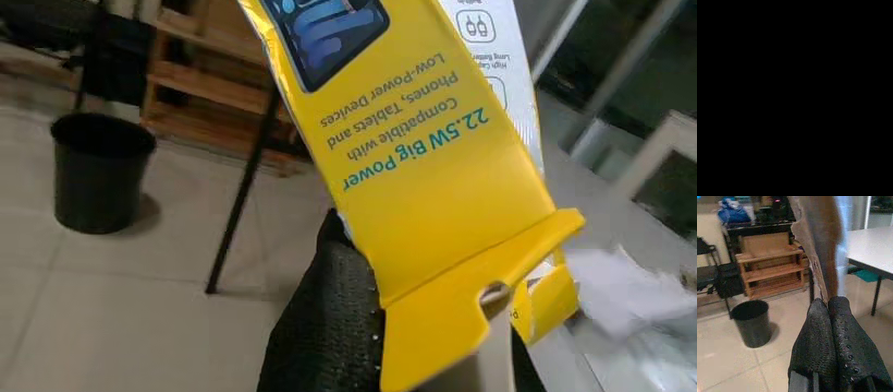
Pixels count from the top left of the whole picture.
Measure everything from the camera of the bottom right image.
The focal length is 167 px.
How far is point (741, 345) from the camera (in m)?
1.061
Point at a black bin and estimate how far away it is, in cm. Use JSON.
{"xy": [751, 322], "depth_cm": 92.6}
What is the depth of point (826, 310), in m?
0.083
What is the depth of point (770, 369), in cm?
90.9
